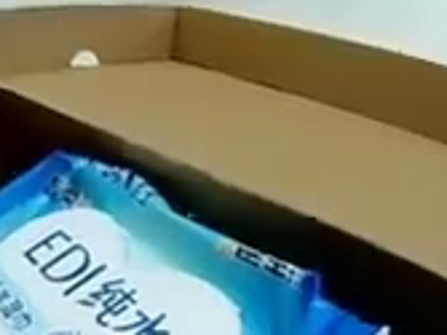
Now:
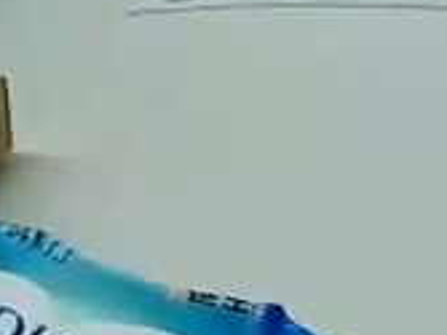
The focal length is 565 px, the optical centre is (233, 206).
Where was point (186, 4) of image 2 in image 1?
out of view
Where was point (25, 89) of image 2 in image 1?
out of view
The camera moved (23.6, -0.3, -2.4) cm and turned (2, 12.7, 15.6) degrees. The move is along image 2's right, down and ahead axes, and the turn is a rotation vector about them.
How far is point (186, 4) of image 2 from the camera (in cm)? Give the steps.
Same point in image 1: out of view, so can't triangulate
Depth ≈ 38.6 cm
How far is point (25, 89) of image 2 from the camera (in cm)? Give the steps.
Same point in image 1: out of view, so can't triangulate
Depth ≈ 36.1 cm
